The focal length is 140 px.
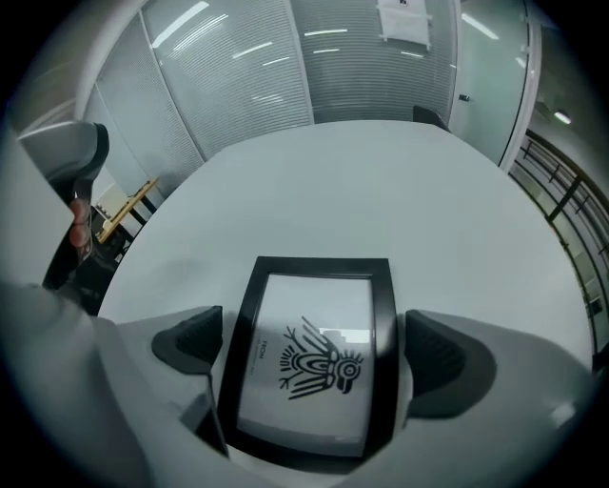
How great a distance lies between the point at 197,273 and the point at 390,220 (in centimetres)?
24.3

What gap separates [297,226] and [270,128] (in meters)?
1.244

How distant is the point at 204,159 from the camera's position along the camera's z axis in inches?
48.59

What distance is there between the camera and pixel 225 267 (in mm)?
153

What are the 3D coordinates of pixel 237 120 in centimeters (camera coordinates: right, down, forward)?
(-56.7, -100.1, 93.3)

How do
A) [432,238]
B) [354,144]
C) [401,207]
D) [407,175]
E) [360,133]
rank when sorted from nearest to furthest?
[432,238] < [401,207] < [407,175] < [354,144] < [360,133]

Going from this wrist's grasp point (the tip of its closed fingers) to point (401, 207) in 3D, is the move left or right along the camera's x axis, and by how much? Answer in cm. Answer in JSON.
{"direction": "right", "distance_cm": 12.6}

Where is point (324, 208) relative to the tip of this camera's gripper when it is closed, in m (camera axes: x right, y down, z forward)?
(0.031, -0.094, 0.073)

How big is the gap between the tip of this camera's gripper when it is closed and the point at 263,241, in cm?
8.9

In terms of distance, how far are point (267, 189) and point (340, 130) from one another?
0.343m

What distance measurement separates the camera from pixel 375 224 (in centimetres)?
14.8

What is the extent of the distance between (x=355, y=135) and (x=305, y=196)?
29.7 cm

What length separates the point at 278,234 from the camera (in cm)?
16.7

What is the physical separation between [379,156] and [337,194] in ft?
0.526

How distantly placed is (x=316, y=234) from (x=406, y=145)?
1.140 feet

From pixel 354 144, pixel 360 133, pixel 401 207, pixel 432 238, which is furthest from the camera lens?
pixel 360 133

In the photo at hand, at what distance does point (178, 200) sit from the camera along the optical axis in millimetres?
333

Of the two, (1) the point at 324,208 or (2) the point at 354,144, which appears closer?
(1) the point at 324,208

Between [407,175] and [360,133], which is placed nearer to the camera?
[407,175]

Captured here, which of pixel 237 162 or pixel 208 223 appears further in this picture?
pixel 237 162

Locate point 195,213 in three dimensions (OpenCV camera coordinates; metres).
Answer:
(-0.223, -0.054, 0.250)

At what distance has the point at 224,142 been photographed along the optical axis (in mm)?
1093

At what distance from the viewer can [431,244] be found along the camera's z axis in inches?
4.69

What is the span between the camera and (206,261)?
6.53 inches

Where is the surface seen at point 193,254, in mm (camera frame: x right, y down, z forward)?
(-163, 21, 179)

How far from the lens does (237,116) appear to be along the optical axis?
2.969ft
